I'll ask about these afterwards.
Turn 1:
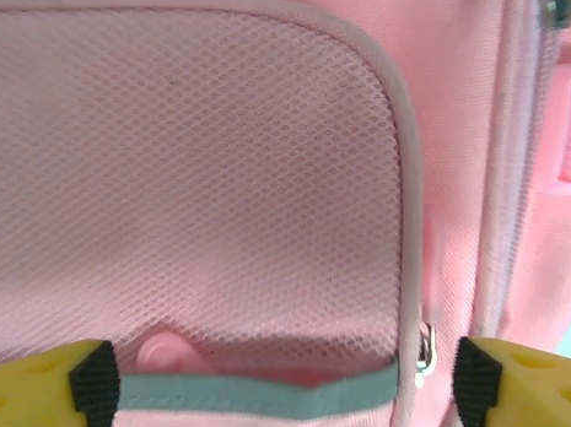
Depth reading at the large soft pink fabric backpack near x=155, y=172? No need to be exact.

roughly 11 centimetres

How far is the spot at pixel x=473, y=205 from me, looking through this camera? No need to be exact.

roughly 12 centimetres

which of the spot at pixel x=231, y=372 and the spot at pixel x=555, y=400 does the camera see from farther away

the spot at pixel x=231, y=372

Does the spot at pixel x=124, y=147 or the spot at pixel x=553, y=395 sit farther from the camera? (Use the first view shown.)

the spot at pixel x=124, y=147

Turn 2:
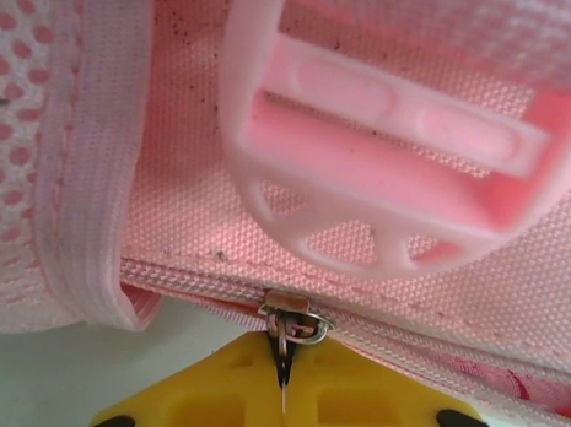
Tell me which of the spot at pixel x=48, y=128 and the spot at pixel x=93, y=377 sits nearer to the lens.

the spot at pixel x=48, y=128

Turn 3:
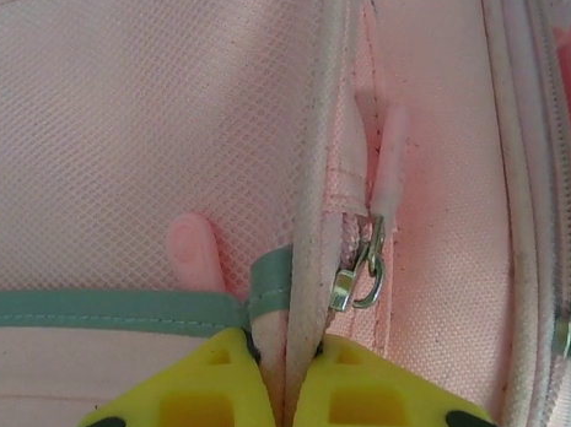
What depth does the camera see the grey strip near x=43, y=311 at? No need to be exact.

roughly 13 centimetres

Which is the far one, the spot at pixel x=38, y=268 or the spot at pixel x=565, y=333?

the spot at pixel x=38, y=268

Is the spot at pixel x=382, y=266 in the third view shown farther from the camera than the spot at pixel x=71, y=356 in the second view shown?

no

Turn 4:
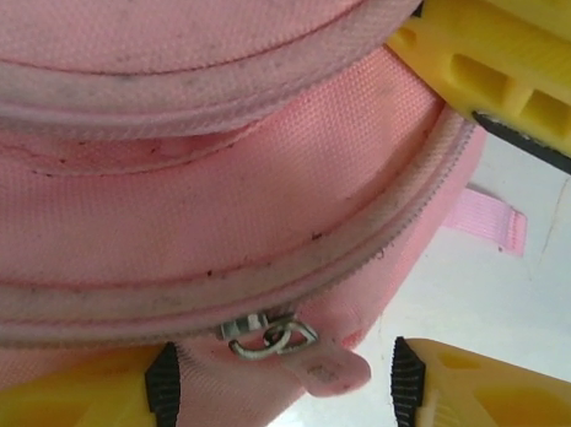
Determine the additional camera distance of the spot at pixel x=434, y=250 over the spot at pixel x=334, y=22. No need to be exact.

roughly 21 centimetres

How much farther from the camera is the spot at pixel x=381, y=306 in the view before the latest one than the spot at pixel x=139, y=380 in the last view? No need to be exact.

3 centimetres

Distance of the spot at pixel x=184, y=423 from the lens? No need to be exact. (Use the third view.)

roughly 7 centimetres

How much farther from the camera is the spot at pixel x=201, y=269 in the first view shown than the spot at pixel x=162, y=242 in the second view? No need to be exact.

3 centimetres

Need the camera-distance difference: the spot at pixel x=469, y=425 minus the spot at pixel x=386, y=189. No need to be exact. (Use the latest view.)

roughly -3 centimetres

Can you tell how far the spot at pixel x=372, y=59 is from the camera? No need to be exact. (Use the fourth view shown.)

roughly 8 centimetres

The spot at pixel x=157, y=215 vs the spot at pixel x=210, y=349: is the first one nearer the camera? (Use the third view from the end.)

yes

